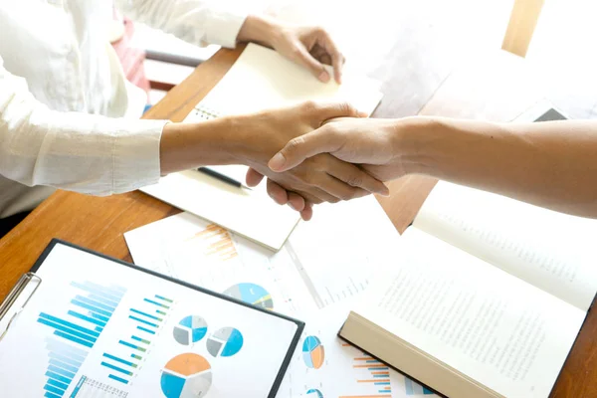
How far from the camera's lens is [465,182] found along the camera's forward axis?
0.86 m

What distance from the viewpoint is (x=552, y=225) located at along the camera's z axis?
87cm

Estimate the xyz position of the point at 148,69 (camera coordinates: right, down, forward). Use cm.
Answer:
(-58, -50, 202)

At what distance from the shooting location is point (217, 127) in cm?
88

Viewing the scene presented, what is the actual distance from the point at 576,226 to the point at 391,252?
32cm

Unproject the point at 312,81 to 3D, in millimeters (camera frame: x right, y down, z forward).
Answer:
(30, -248, 1100)

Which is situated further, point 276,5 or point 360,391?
point 276,5

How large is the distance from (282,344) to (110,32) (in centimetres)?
120

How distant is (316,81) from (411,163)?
31cm

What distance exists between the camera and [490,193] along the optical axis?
90cm

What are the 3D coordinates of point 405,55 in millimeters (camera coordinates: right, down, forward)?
(245, -329, 1194)

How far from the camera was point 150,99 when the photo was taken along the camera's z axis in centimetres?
205

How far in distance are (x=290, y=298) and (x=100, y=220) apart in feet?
1.13

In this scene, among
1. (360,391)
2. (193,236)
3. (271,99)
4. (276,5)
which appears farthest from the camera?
(276,5)

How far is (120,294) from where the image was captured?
79cm

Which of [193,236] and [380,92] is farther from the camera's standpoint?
[380,92]

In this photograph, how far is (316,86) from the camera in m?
1.09

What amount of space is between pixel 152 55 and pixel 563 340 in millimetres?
1527

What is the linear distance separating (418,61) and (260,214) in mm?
551

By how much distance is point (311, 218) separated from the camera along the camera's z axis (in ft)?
3.04

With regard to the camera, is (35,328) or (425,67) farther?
(425,67)

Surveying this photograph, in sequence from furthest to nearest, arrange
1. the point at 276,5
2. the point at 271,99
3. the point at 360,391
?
the point at 276,5 → the point at 271,99 → the point at 360,391

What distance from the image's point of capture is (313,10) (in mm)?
1271
